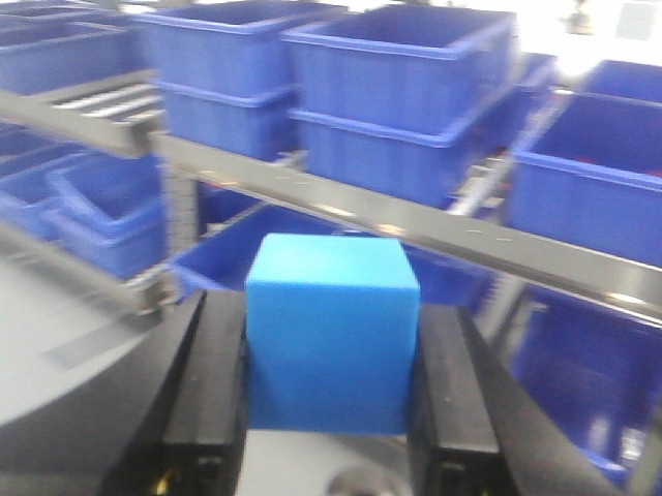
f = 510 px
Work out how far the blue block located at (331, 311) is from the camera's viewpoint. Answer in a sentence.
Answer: In camera coordinates, the blue block located at (331, 311) has a depth of 10 cm.
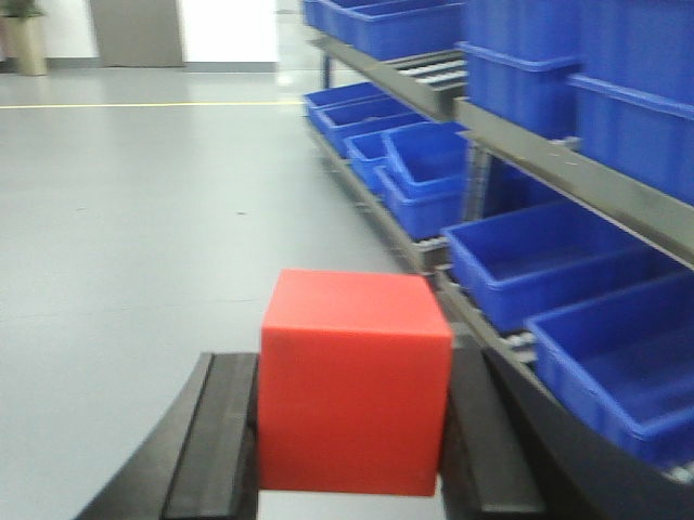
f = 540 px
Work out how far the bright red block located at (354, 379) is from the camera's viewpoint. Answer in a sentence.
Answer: In camera coordinates, the bright red block located at (354, 379) has a depth of 11 cm.
